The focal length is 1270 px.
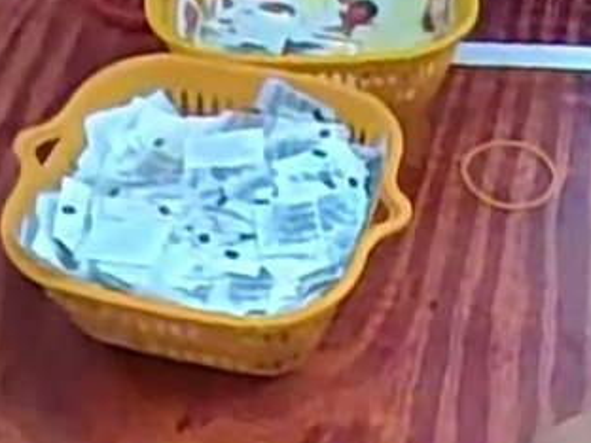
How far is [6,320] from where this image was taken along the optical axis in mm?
539

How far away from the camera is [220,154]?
0.52m

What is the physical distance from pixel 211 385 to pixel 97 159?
0.10 m

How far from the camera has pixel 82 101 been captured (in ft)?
1.76

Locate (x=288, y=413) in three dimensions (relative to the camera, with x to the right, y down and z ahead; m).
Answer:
(-0.002, 0.074, 0.490)

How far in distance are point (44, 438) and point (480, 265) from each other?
194mm

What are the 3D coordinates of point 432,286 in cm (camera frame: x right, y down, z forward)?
(5.8, 2.8, 53.6)

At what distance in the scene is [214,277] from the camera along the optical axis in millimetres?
473

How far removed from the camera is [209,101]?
0.56m

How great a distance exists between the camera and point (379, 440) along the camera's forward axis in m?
0.48

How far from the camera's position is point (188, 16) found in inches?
24.35

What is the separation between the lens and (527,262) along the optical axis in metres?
0.54

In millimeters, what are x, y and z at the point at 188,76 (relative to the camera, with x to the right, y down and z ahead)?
(-44, -60, 547)

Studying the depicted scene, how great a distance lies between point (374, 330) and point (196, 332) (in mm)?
88

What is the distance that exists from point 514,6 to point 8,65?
27.5cm

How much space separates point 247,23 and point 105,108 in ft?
0.37

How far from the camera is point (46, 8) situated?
0.69 m
